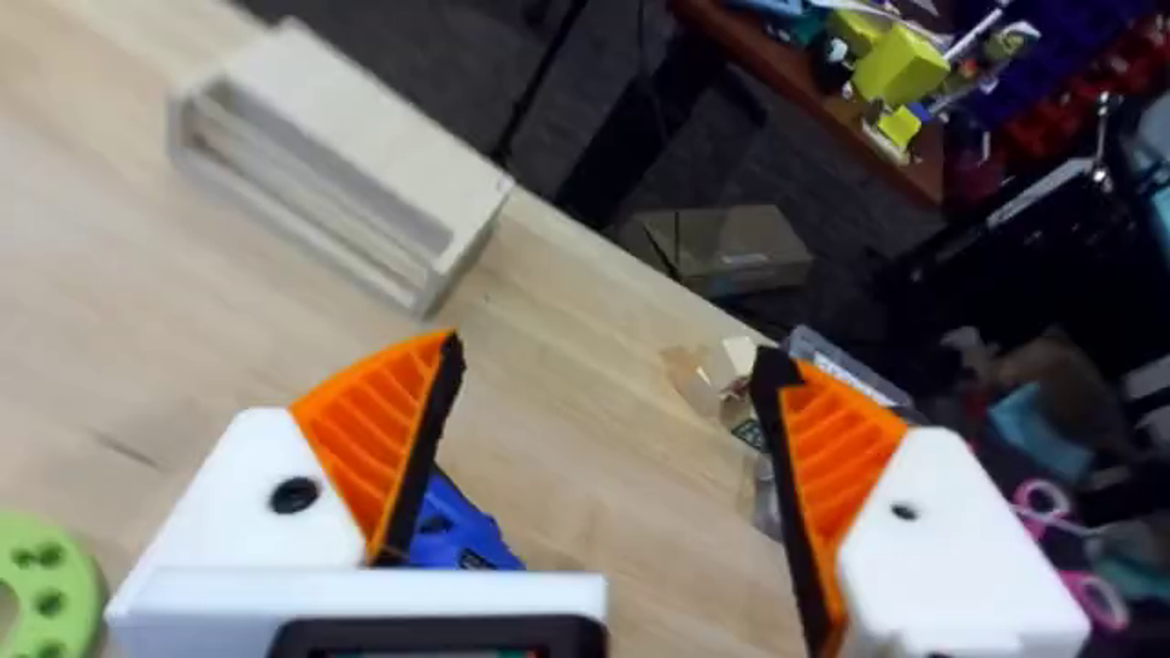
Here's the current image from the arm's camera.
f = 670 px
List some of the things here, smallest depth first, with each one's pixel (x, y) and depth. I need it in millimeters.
green plastic ring: [55, 585], 270 mm
small beige block: [726, 368], 485 mm
pink scissors: [1048, 505], 566 mm
yellow plastic object: [902, 68], 1271 mm
yellow plastic object: [898, 127], 1285 mm
yellow plastic object: [860, 31], 1346 mm
cardboard box: [728, 251], 1983 mm

